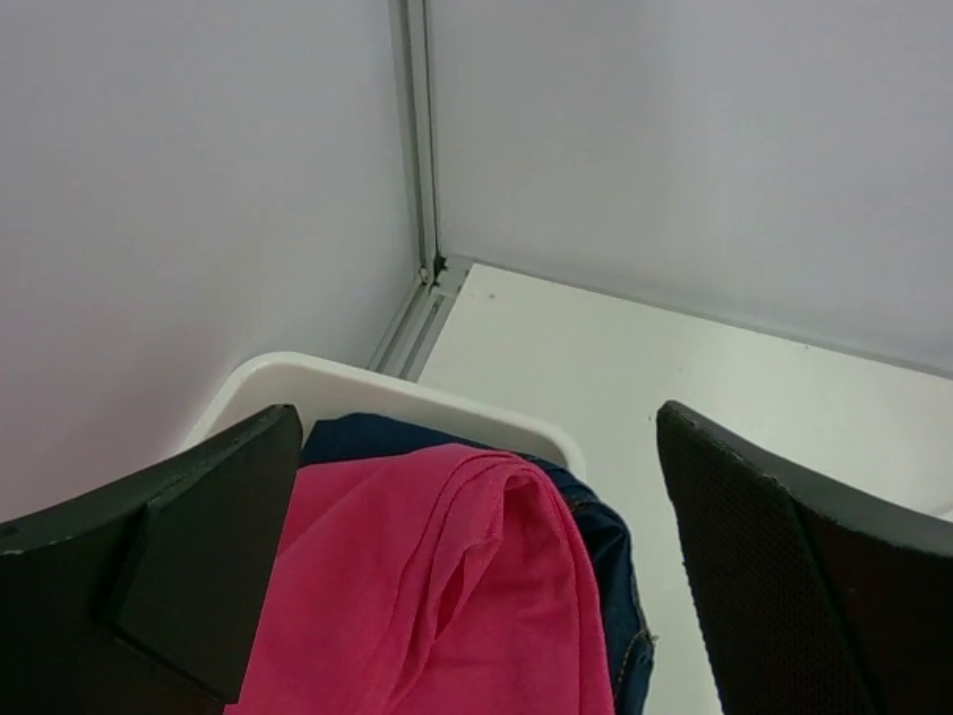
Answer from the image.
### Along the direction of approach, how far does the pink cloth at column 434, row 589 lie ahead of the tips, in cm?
1.6 cm.

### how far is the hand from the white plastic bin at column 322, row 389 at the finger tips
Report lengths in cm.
35.5 cm.

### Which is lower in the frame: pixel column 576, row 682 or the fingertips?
Pixel column 576, row 682.

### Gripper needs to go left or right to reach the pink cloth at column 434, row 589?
Left.

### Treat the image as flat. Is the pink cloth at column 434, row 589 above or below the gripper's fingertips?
Below.

